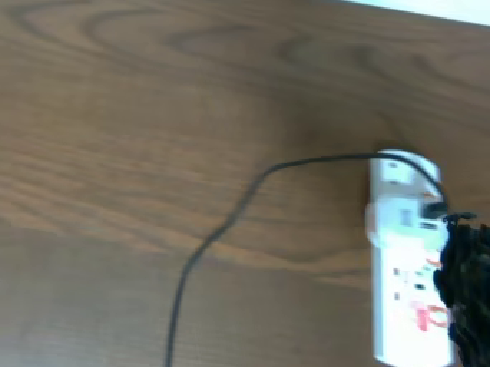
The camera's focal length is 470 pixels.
Question: how far do I still have to push forward to be even with the white power strip
A rough figure will do. Tell me briefly.
Answer: Estimated 22 cm.

Question: Do I correct left or right to get aligned with the white power strip? Tell me briefly.
Answer: The answer is right.

Question: For pointing straight at the white power strip, is the needed shift up or down in the camera frame? Tell me briefly.
Answer: Down, as the camera sees it.

